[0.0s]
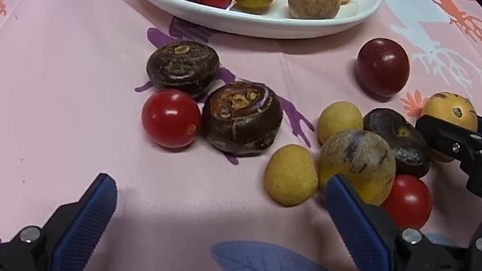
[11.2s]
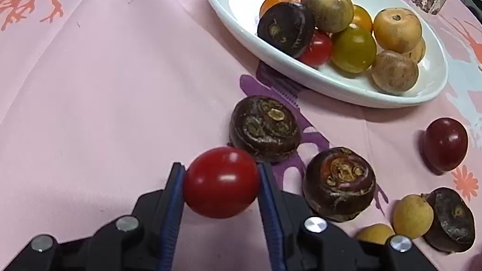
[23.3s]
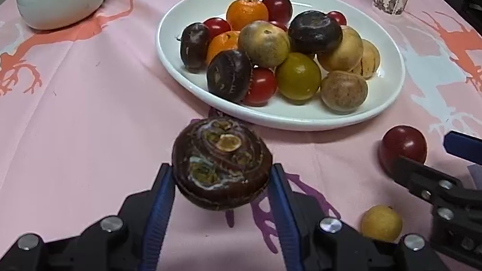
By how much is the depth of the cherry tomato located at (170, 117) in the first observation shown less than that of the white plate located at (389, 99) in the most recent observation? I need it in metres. 0.071
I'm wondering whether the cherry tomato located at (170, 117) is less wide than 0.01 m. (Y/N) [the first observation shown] N
